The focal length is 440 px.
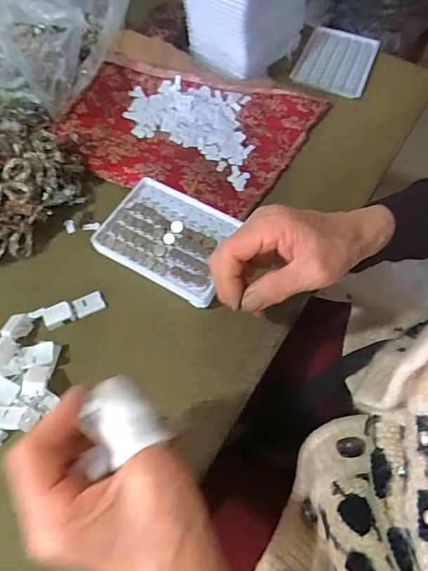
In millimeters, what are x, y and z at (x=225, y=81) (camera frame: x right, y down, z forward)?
(15, -260, 563)

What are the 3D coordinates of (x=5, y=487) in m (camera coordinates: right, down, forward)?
(-0.165, 0.160, 0.349)

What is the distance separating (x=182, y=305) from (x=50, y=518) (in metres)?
0.24

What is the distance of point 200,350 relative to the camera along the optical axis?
1.322 ft

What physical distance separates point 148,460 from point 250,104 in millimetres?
460

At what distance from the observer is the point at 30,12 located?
0.48 m

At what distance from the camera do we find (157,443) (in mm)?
217

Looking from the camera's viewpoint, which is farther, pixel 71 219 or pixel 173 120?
pixel 173 120

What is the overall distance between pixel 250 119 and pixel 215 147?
0.205 ft

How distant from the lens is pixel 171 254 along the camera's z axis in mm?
421

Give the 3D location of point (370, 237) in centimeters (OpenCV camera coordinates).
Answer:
(11.7, -3.6, 33.1)

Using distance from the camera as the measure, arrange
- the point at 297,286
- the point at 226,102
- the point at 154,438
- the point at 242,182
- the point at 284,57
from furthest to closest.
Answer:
1. the point at 284,57
2. the point at 226,102
3. the point at 242,182
4. the point at 297,286
5. the point at 154,438

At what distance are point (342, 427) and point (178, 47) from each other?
507 millimetres

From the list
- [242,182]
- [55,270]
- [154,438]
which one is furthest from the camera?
[242,182]

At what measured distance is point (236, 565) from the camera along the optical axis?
36.9 cm

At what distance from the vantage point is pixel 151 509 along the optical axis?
207 mm

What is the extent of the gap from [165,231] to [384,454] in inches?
10.55

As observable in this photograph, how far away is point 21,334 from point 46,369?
4.9 centimetres

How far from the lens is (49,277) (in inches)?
17.17

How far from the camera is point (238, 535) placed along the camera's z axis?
38.2 centimetres

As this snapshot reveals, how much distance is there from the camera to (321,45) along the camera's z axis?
63.1 cm

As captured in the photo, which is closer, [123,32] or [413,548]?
[413,548]

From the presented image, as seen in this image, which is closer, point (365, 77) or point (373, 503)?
point (373, 503)
